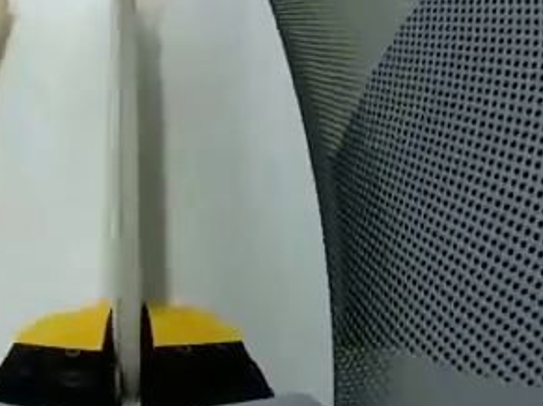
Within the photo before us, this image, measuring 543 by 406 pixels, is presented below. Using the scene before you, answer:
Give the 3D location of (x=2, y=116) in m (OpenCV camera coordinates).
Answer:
(-0.133, -0.040, 0.160)

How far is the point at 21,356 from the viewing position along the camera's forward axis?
70 mm

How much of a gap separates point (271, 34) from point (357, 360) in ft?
0.578

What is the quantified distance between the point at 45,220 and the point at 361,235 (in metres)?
0.141

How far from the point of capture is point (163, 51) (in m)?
0.196

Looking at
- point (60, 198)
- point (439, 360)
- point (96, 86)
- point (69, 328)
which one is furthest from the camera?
point (96, 86)

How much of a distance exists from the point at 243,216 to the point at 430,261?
8.0 cm

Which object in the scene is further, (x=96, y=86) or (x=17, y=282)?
(x=96, y=86)

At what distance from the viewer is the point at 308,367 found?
14.7cm

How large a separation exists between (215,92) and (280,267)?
0.092 meters

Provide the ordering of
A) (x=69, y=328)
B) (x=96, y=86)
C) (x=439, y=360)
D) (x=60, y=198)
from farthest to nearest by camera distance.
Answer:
(x=96, y=86)
(x=60, y=198)
(x=439, y=360)
(x=69, y=328)

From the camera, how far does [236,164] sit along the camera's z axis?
17.6cm

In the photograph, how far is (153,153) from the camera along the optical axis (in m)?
0.170

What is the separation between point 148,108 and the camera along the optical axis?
179 mm

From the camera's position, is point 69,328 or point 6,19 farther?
point 6,19

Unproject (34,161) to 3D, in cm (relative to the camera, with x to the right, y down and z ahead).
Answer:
(-10.6, -1.7, 15.5)

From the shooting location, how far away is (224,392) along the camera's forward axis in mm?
71

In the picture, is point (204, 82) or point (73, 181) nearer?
point (73, 181)

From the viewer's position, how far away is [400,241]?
6.21 inches

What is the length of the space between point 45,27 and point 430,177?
8.74 inches

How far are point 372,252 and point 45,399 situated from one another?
142 millimetres

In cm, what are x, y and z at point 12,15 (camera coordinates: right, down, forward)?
(-15.9, -11.7, 18.8)

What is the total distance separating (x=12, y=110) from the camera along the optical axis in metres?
0.162
